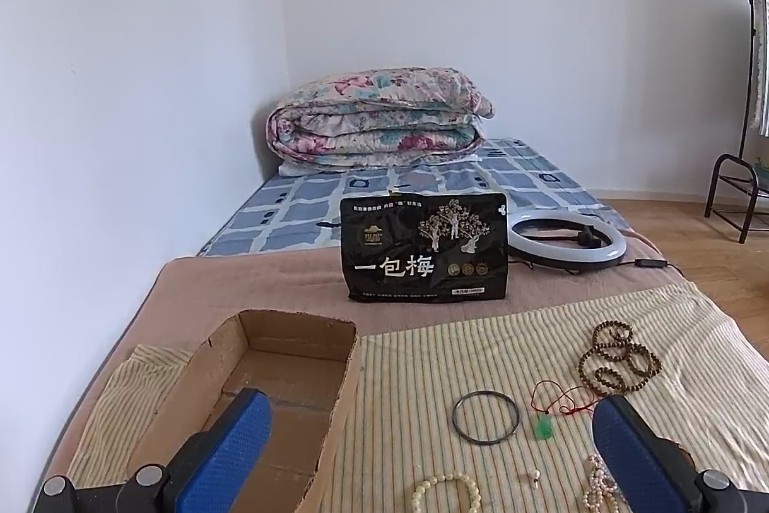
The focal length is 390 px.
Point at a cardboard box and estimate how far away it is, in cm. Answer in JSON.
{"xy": [294, 357], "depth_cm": 45.7}
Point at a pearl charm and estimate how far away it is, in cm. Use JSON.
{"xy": [424, 485], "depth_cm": 31.6}
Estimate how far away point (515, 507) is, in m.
0.295
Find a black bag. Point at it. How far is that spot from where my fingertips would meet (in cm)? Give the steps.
Where the fingertips would meet: at (427, 385), depth ~ 13.1 cm
Black bag: at (410, 246), depth ~ 55.1 cm
Ahead = object depth - fingertip depth = 55.1 - 13.1 = 42.0 cm
Right of the fingertips ~ -2.4 cm
Down from the fingertips ~ -8.8 cm
Straight-line distance = sqrt(ahead**2 + right**2 + down**2) = sqrt(42.0**2 + (-2.4)**2 + (-8.8)**2) = 43.0 cm
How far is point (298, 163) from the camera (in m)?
1.211
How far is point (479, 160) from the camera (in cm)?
132.5
